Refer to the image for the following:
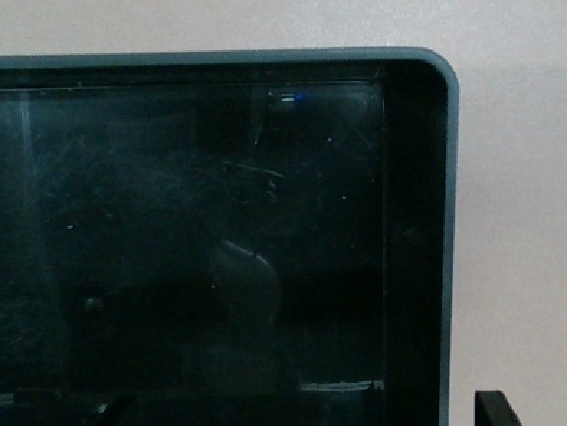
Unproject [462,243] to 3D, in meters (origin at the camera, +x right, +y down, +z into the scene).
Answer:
(0.095, 0.016, 0.287)

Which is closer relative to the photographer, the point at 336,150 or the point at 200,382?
the point at 336,150

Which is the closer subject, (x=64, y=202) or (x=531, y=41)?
(x=531, y=41)

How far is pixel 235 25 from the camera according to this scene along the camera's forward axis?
0.267 meters

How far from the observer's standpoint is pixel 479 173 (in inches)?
10.92

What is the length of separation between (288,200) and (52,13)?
0.141m

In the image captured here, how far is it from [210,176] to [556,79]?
18.0cm

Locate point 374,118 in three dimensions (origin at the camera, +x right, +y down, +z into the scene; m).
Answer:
(0.046, -0.047, 0.273)

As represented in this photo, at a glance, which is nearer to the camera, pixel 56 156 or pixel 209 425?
pixel 56 156

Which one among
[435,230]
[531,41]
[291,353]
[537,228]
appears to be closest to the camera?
[435,230]

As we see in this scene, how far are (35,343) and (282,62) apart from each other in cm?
21.4

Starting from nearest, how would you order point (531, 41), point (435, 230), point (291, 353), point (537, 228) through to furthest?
point (435, 230) → point (531, 41) → point (537, 228) → point (291, 353)

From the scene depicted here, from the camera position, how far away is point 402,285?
0.261 m

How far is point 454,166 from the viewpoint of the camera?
0.613 feet

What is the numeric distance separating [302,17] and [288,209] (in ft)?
0.309

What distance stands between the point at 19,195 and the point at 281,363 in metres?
0.159

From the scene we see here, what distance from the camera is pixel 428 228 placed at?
8.36 inches

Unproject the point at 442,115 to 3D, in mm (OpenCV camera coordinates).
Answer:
(55, -34, 187)

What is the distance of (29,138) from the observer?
284 mm

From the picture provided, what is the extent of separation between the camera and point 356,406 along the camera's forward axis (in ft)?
1.020

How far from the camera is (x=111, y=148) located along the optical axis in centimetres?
28.3

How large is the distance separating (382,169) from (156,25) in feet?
0.422

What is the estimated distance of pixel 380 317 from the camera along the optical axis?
298 mm
